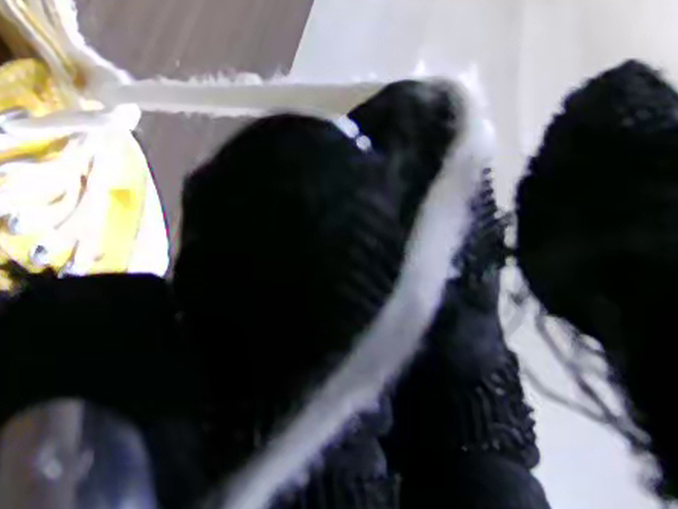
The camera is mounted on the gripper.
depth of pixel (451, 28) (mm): 661
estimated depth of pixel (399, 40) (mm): 657
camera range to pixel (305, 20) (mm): 669
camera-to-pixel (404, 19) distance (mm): 668
